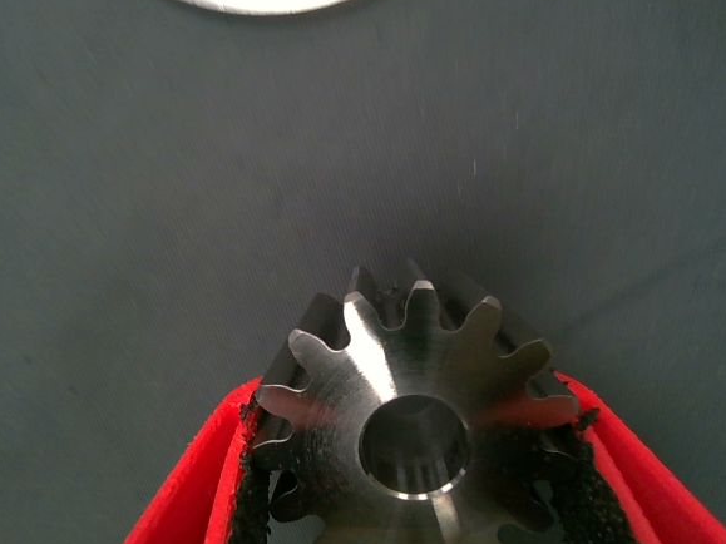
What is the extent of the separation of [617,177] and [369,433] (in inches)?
4.26

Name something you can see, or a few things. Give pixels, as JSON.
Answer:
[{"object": "larger gear", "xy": [414, 426]}]

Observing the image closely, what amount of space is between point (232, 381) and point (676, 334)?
5.52 inches

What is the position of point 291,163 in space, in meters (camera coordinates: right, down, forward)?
(-0.020, -0.031, 0.137)

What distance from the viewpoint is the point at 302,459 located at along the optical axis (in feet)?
0.236

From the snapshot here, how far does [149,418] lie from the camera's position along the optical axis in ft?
0.512

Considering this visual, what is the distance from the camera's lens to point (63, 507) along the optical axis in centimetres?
16.4

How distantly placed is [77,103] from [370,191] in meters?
0.087

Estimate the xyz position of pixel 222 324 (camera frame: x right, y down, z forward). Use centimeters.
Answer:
(-4.3, 1.6, 14.9)

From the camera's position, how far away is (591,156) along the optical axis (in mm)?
135

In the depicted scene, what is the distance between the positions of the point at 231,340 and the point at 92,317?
44 millimetres

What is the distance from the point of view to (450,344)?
0.069 metres

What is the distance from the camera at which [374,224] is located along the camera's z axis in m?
0.141

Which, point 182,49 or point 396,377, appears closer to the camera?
point 396,377

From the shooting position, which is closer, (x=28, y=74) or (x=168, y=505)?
(x=168, y=505)

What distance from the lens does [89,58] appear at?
13.2 centimetres

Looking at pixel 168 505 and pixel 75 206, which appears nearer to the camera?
pixel 168 505

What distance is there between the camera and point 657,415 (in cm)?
15.6
